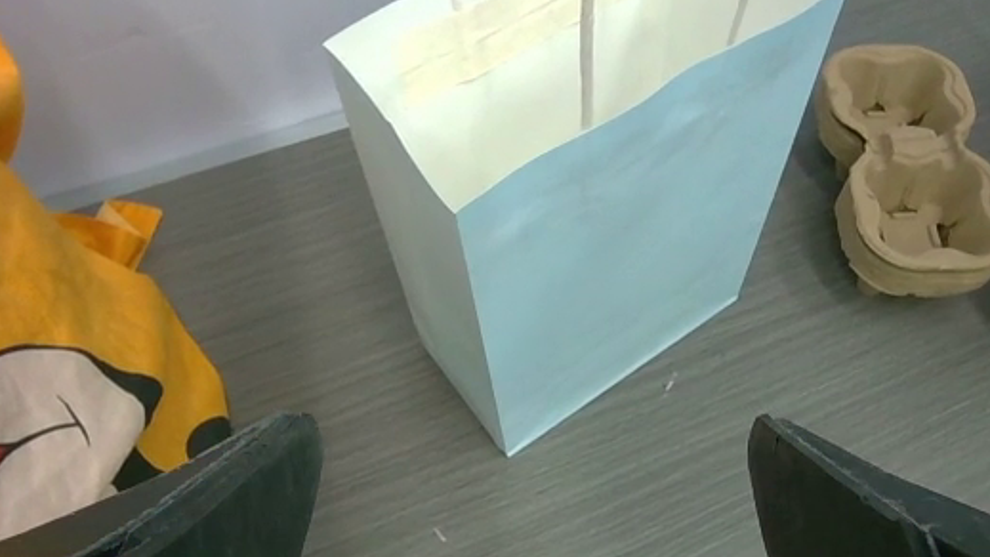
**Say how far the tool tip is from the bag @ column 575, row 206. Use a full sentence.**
The bag @ column 575, row 206 sits 7 inches from the gripper's fingertips.

